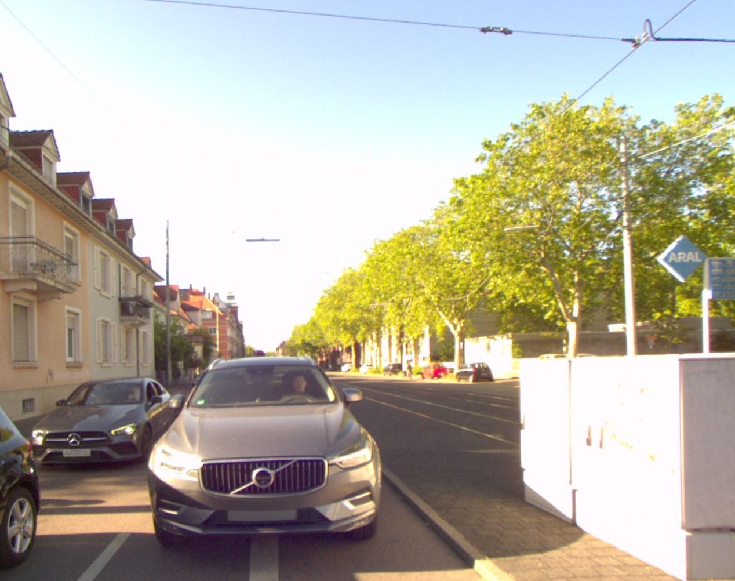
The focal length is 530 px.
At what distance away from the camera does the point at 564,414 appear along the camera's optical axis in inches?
188

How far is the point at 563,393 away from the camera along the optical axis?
482 centimetres

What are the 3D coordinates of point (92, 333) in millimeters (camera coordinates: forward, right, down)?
(20273, -11564, 1647)

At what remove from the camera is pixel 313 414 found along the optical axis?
6057mm

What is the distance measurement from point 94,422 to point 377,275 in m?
51.7

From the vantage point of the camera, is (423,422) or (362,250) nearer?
(423,422)

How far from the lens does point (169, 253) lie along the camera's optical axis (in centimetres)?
3729

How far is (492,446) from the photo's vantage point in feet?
31.7

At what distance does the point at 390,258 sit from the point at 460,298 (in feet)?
26.7

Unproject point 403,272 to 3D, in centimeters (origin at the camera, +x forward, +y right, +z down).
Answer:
(4593, 243, -130)

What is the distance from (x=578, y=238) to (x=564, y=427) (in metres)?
26.5

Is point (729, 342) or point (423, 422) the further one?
point (729, 342)

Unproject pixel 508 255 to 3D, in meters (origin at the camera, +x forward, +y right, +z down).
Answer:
(33.04, 7.53, -1.72)

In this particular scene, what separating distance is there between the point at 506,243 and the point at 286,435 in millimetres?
26659

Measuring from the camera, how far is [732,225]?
93.7 ft

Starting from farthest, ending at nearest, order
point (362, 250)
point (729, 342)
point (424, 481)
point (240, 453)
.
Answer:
point (362, 250)
point (729, 342)
point (424, 481)
point (240, 453)

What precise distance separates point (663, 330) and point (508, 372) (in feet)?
45.2

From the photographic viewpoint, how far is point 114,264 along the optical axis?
2403cm

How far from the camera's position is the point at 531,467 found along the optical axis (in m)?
5.30

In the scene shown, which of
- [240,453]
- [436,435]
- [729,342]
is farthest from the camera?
[729,342]

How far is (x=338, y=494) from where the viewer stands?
3689 millimetres

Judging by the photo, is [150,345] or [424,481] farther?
[150,345]

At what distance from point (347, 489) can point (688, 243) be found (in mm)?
27742
